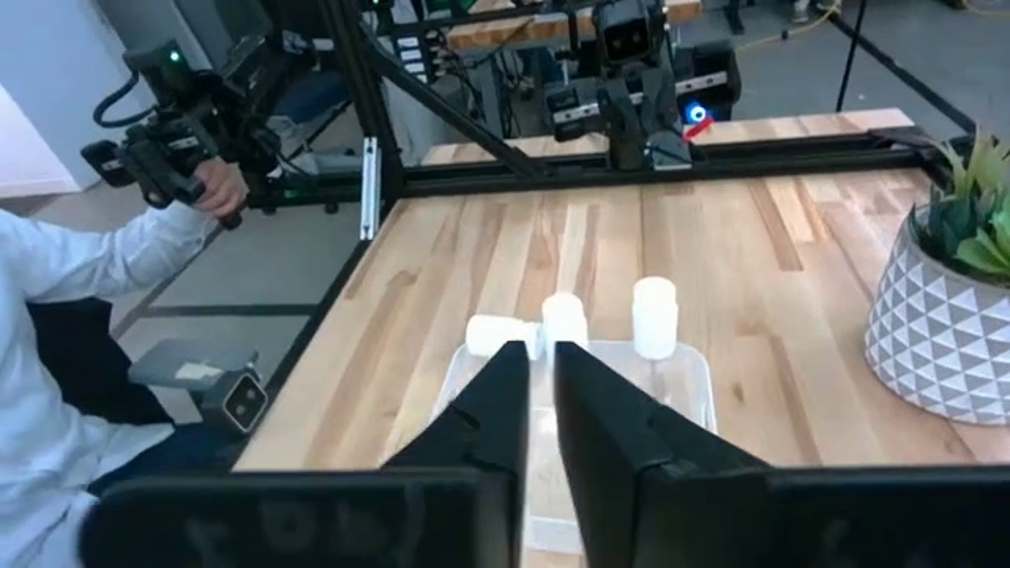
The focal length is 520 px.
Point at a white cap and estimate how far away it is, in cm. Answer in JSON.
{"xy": [654, 310], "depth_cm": 45.0}
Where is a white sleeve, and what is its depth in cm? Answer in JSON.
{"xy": [71, 265], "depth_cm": 69.1}
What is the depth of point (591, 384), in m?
0.086
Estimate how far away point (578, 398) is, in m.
0.088
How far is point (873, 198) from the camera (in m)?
0.620
